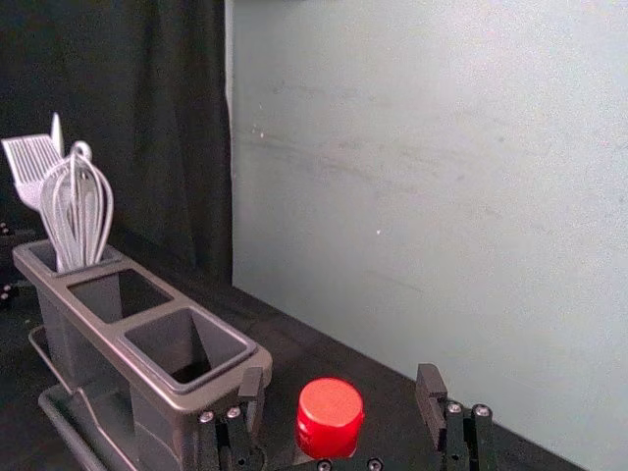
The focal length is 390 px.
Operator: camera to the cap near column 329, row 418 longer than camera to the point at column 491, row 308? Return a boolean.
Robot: False
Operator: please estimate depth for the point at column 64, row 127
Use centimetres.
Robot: 75.9 centimetres.
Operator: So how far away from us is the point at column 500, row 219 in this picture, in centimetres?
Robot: 62.4 centimetres.
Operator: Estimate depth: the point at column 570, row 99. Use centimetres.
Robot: 52.8 centimetres.
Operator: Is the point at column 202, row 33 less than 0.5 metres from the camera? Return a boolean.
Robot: False
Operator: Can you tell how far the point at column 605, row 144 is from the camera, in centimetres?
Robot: 51.8 centimetres.
